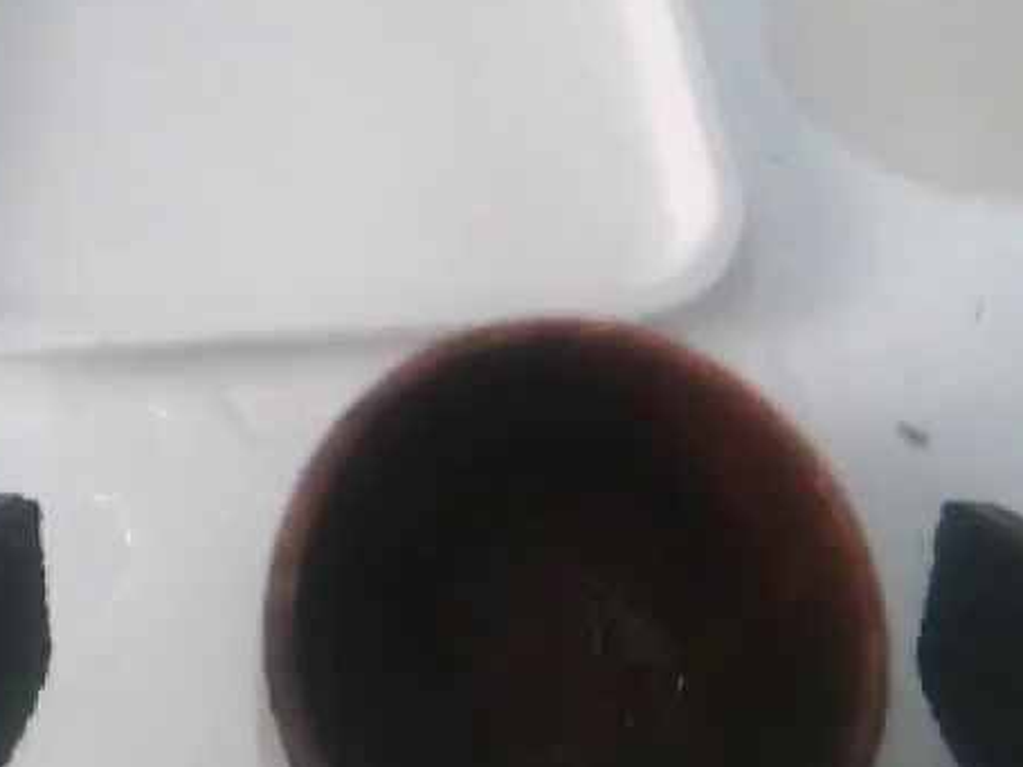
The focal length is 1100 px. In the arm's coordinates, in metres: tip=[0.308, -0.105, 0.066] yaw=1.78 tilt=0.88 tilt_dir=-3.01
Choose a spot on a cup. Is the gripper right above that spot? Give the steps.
Cup: pixel (574, 599)
Where the gripper would land: (445, 663)
Gap right in the image ≈ 0.020 m
Gap up in the image ≈ 0.009 m
Image right, in the arm's axes = (cos(yaw), sin(yaw)) = (cos(1.78), sin(1.78)) = (-0.208, 0.978)
Image up, in the arm's axes = (-sin(yaw), cos(yaw)) = (-0.978, -0.208)
Move = gap right · image right + gap up · image up = 0.020 · (-0.208, 0.978) + 0.009 · (-0.978, -0.208) = (-0.013, 0.018) m
New position = tip + move = (0.308, -0.105) + (-0.013, 0.018) = (0.295, -0.087) m
Length of the move = √((-0.013)² + 0.018²) = 0.022 m
Lined up (within 0.02 m)? 0.022 ≥ 0.02, so no
